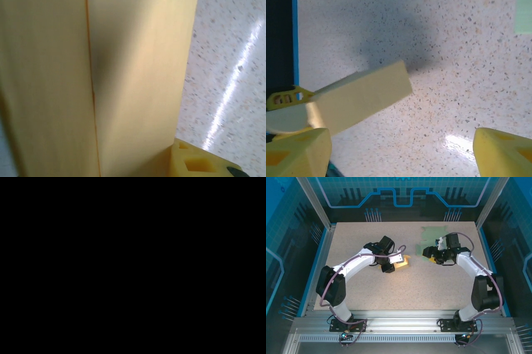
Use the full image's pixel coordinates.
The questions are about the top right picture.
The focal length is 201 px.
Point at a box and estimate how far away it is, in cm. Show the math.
Pixel: (364, 95)
Edges: (273, 134), (408, 77)
Size in the image = √((408 − 273)² + (134 − 77)²) = 147 px
True size ≈ 13.1 cm
Depth = focal length × true size ÷ size in the image = 201 × 13.1 ÷ 147 = 17.9 cm
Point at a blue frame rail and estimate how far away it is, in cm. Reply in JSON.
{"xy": [293, 16], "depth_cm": 72.2}
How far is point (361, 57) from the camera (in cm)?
38.1
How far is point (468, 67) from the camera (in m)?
0.221
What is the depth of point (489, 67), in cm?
20.4
